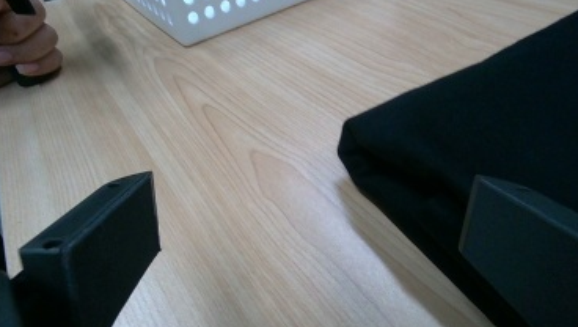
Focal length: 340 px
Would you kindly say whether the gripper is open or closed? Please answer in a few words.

It is open.

What distance separates point (x=325, y=41) from the camera (cm)?

Its depth is about 27 cm.

Along the viewing direction, how far away is the cloth at (x=508, y=109) (cm)?

Around 15 cm.

Which is closer to the camera if you compare point (x=401, y=124) and point (x=464, y=63)?

That would be point (x=401, y=124).

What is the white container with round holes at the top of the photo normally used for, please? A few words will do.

Storing or carrying items.

Quick one: how much further out is point (x=506, y=5) than point (x=280, y=209) (cm)?

Point (x=506, y=5) is 14 cm farther back.

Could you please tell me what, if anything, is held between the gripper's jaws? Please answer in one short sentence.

The gripper isn't holding anything.

